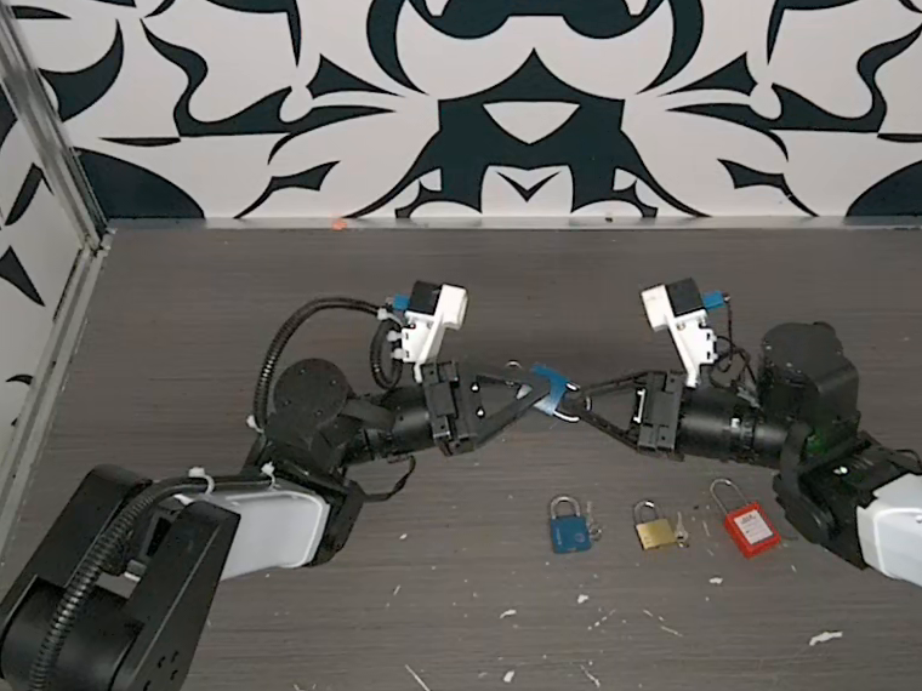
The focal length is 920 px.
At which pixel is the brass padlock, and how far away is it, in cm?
(653, 530), 96.5 cm
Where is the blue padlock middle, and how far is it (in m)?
(572, 532), 0.950 m
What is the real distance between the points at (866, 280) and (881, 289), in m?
0.021
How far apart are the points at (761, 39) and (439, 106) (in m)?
0.393
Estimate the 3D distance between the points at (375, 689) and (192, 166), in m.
0.706
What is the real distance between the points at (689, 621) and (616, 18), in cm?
66.5
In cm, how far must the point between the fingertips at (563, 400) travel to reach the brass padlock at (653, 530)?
26.6
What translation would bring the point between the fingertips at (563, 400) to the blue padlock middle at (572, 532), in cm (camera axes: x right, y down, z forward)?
2.3, 15.1, 17.3
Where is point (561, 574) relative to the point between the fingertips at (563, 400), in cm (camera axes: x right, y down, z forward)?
1.1, 18.9, 15.6
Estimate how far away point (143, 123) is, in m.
1.150
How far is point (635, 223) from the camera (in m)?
1.280
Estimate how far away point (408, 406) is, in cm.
75.4
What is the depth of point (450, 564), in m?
0.940
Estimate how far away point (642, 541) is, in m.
0.950
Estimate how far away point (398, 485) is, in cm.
78.6
